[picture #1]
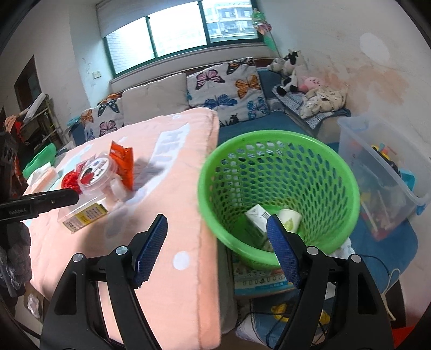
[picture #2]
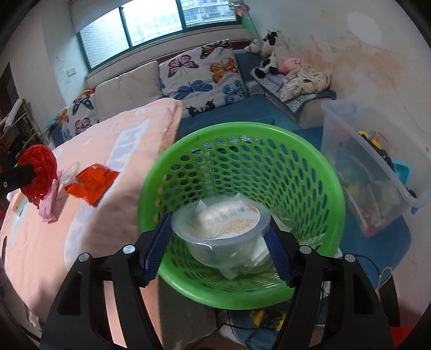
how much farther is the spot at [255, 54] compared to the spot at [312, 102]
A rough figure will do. Just about 0.3 meters.
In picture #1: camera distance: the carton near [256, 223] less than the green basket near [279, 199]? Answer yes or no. yes
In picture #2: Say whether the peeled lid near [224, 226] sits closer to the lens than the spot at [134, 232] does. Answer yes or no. yes
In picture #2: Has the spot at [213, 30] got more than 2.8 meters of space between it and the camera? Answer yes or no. no
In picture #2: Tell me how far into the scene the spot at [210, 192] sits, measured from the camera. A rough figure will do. Roughly 0.4 meters.
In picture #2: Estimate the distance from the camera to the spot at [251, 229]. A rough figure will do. Roughly 0.1 meters.
